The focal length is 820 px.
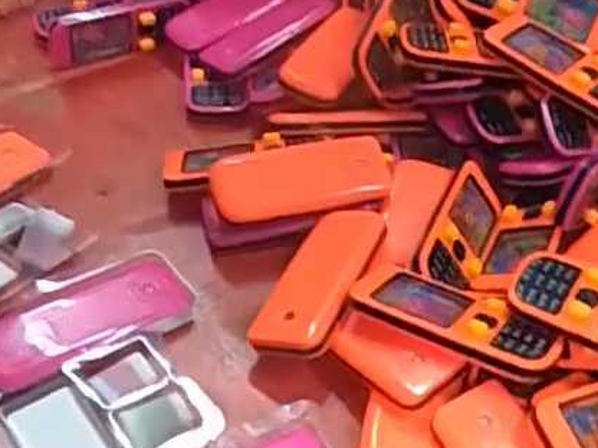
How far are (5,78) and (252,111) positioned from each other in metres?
0.184

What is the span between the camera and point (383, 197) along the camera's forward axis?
1.584 ft

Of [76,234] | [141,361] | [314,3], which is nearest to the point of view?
[141,361]

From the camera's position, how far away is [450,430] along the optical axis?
37.6 cm

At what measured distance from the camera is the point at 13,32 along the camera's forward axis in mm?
626

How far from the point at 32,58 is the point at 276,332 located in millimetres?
316

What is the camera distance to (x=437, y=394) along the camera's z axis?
15.25 inches

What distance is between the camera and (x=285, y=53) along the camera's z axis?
1.854ft

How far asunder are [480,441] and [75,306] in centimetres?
21.6

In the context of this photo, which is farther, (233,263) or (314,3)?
(314,3)

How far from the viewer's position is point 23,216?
47.6 centimetres

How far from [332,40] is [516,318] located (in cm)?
25.6

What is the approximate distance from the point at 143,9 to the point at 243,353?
0.280m

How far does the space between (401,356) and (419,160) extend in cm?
15.4

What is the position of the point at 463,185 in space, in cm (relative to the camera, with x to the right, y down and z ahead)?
(9.8, -2.3, 48.1)

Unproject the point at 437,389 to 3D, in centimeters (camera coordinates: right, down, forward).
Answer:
(6.6, 7.9, 38.8)

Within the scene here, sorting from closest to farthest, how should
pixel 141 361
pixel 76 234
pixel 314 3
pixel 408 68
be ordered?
pixel 141 361
pixel 76 234
pixel 408 68
pixel 314 3

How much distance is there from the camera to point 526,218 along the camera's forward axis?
0.477 m

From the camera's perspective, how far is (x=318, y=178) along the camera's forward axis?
479 millimetres

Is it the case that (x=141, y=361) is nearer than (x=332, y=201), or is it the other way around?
(x=141, y=361)

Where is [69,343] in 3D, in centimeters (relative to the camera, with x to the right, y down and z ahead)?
(-11.5, 6.0, 42.9)

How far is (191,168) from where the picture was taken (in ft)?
1.658

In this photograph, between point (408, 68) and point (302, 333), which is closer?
point (302, 333)
